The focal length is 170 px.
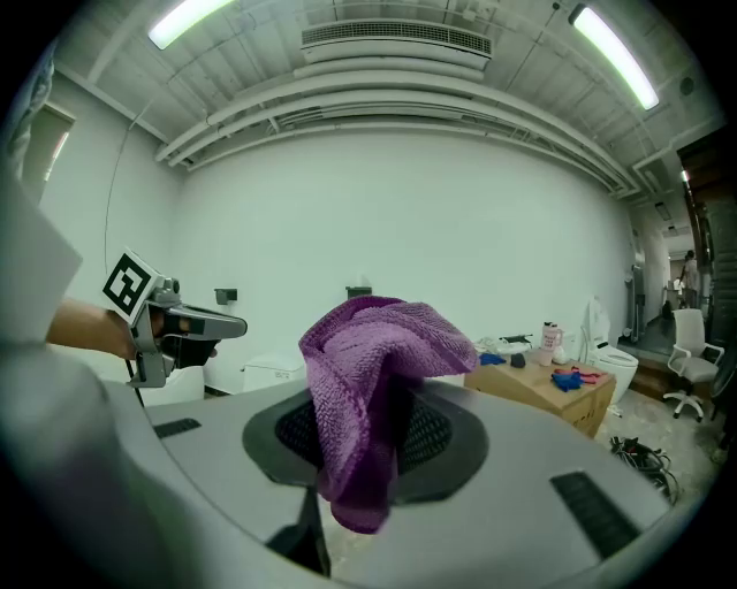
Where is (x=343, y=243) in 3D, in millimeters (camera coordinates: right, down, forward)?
(-189, -325, 1158)

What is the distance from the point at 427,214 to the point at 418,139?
0.709 m

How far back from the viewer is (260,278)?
1.177 metres

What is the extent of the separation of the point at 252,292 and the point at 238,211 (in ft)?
2.383

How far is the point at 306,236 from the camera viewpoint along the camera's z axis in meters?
1.166

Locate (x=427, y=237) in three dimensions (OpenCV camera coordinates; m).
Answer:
(0.389, -0.367, 1.140)

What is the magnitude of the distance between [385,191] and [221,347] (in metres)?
1.856

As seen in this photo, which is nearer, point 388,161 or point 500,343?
point 500,343

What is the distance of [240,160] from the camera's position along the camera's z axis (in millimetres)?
1195

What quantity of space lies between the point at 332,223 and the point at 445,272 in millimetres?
853

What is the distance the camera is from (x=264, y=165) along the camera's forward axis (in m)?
1.182

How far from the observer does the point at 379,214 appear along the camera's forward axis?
1151 millimetres

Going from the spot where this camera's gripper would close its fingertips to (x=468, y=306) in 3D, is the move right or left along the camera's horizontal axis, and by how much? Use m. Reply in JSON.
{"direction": "right", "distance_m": 0.690}

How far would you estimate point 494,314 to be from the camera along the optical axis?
112.3 cm

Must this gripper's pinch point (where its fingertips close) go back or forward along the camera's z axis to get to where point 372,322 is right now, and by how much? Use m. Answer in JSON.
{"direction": "back", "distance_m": 0.020}

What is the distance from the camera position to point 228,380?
3.922 ft

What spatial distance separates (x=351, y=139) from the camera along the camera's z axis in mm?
1158

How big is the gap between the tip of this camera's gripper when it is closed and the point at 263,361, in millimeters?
1135

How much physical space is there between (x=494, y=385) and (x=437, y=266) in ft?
2.674

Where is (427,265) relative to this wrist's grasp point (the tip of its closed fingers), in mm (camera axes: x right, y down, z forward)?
(390, -226, 1035)

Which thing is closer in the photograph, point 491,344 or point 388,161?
point 491,344

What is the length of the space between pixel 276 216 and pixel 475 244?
1488mm

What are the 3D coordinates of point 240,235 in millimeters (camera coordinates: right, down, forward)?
(-1072, -453, 1188)

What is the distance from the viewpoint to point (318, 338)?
0.306ft
